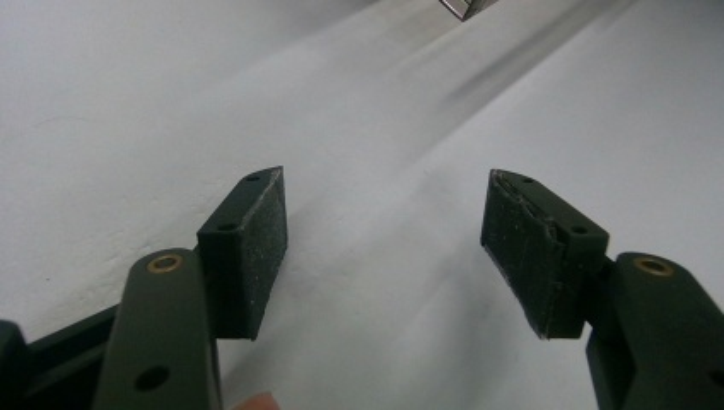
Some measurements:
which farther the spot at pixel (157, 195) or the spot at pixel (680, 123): The spot at pixel (680, 123).
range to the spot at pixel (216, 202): 11.5 centimeters.
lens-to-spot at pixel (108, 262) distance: 10.4 centimeters.
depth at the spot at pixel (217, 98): 13.2 centimeters.
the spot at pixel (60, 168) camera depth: 11.4 centimeters.
